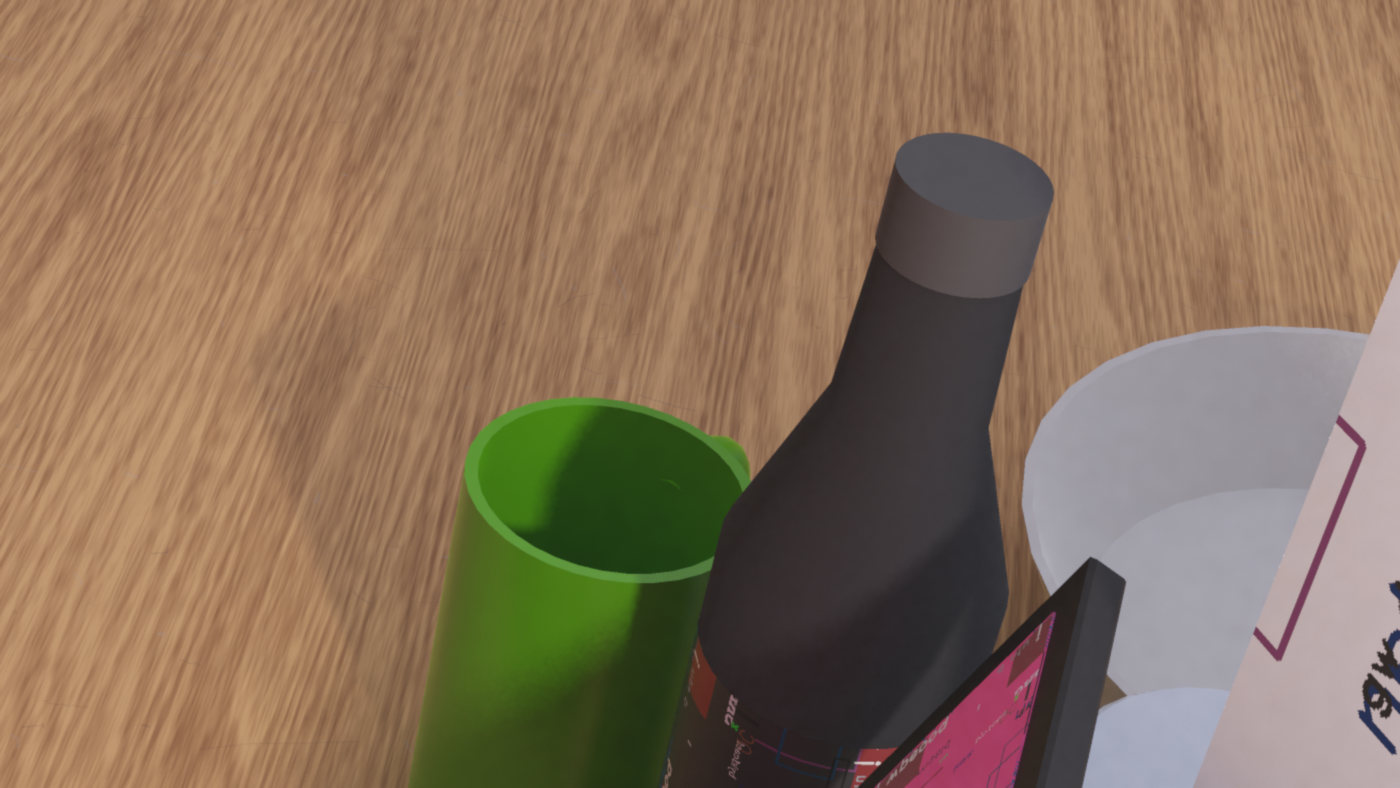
### Out of pixel (1276, 590) and pixel (1185, 78), which is closer in?
Options: pixel (1185, 78) | pixel (1276, 590)
pixel (1276, 590)

### Out of pixel (507, 783) and the bottle seen at (873, 501), which is closer in?
Options: the bottle seen at (873, 501) | pixel (507, 783)
the bottle seen at (873, 501)

### Out of pixel (857, 758) and pixel (628, 396), which is closer in?
Options: pixel (628, 396) | pixel (857, 758)
pixel (857, 758)

### Out of the mug seen at (560, 630) and pixel (693, 38), which is closer in?
Options: pixel (693, 38) | the mug seen at (560, 630)
the mug seen at (560, 630)

